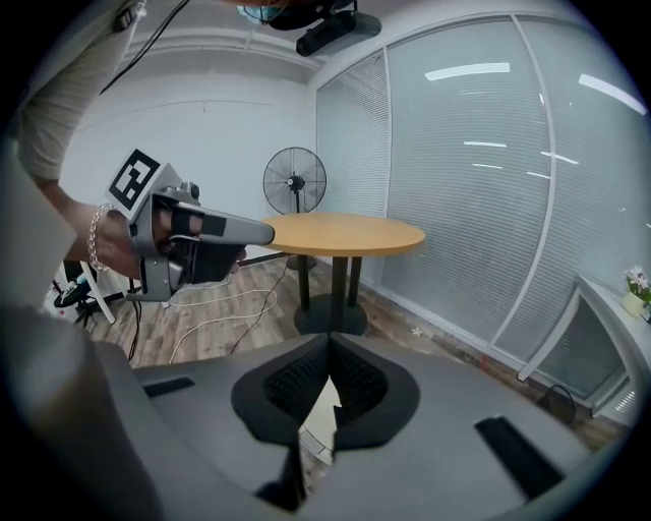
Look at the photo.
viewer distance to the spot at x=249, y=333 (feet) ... 3.1
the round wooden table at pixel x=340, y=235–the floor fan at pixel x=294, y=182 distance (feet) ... 4.3
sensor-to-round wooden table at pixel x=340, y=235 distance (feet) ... 1.9
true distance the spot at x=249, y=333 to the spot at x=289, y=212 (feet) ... 4.2
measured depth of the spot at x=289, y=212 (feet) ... 5.5
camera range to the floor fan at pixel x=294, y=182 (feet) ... 5.1
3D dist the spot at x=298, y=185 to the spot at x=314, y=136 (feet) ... 2.6
